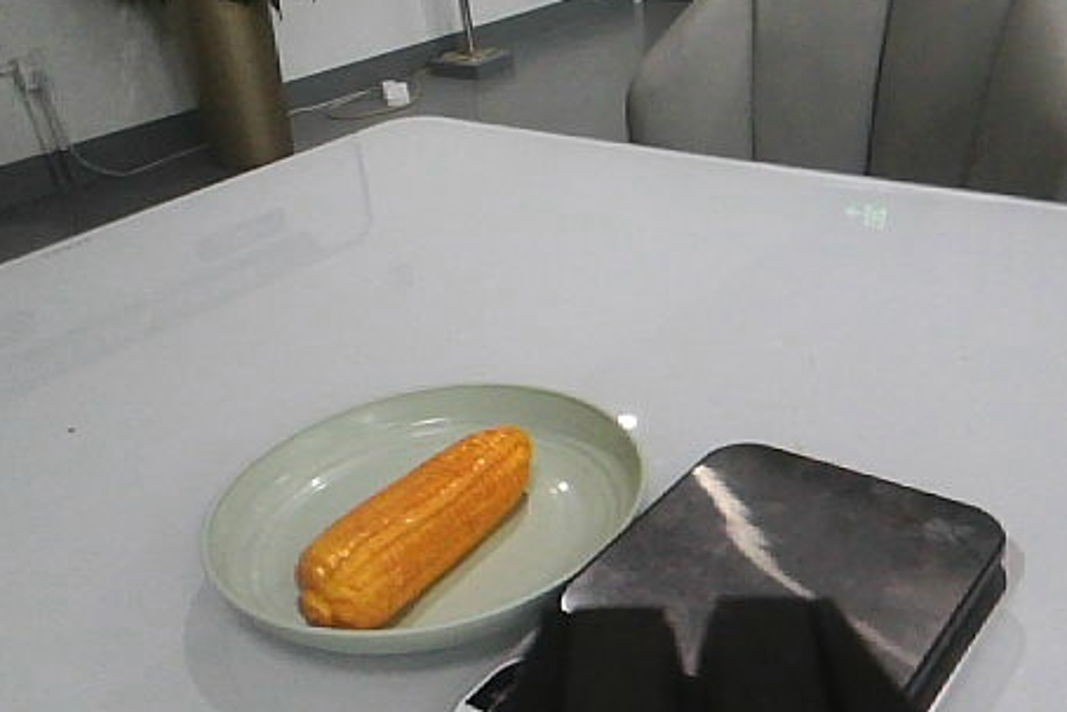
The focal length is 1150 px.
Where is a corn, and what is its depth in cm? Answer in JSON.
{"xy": [384, 553], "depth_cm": 46.7}
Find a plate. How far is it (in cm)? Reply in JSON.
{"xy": [297, 489], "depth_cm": 56.9}
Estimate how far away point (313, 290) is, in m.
0.815
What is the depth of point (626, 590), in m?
0.439
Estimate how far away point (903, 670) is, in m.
0.391
